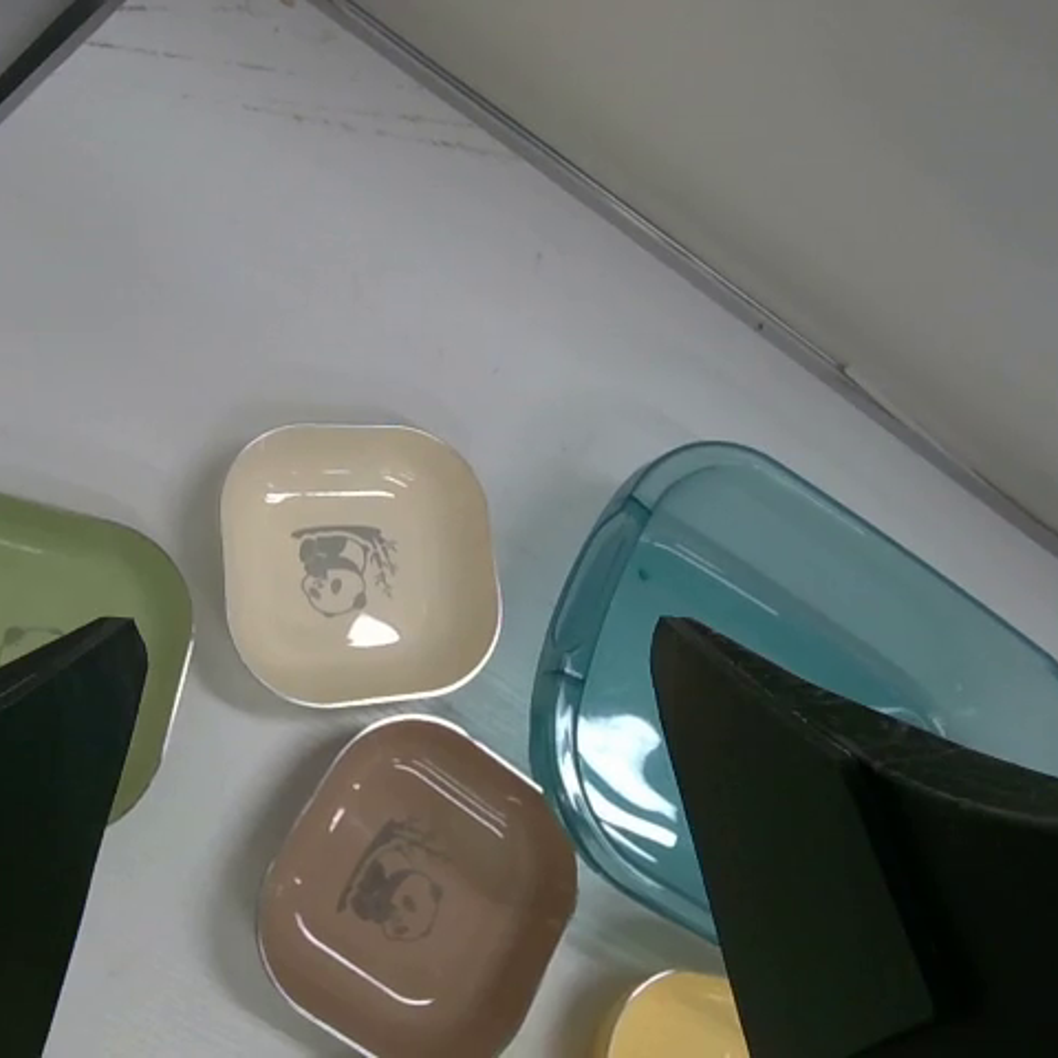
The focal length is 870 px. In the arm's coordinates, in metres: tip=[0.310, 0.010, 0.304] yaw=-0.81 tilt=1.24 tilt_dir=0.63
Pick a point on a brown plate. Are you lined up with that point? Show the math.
Brown plate: at (417, 882)
Spot straight below the gripper: (195, 760)
Gap right in the image ≈ 0.114 m
Gap up in the image ≈ -0.057 m
Image right, in the arm's axes = (cos(yaw), sin(yaw)) = (cos(-0.81), sin(-0.81)) = (0.689, -0.724)
Image up, in the arm's axes = (-sin(yaw), cos(yaw)) = (0.724, 0.689)
Move = gap right × image right + gap up × image up = 0.114 × (0.689, -0.724) + (-0.057) × (0.724, 0.689) = (0.037, -0.122) m
Target = tip + move = (0.310, 0.010) + (0.037, -0.122) = (0.347, -0.112) m
Length of the move = √(0.037² + (-0.122)²) = 0.127 m
Lined up (within 0.02 m)? 0.127 ≥ 0.02, so no
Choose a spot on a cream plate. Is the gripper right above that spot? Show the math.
Cream plate: at (355, 563)
Spot straight below the gripper: (195, 760)
Gap right in the image ≈ 0.077 m
Gap up in the image ≈ 0.106 m
Image right, in the arm's axes = (cos(yaw), sin(yaw)) = (cos(-0.81), sin(-0.81)) = (0.689, -0.724)
Image up, in the arm's axes = (-sin(yaw), cos(yaw)) = (0.724, 0.689)
Move = gap right × image right + gap up × image up = 0.077 × (0.689, -0.724) + 0.106 × (0.724, 0.689) = (0.130, 0.017) m
Target = tip + move = (0.310, 0.010) + (0.130, 0.017) = (0.440, 0.027) m
Length of the move = √(0.130² + 0.017²) = 0.131 m
Lined up (within 0.02 m)? 0.131 ≥ 0.02, so no
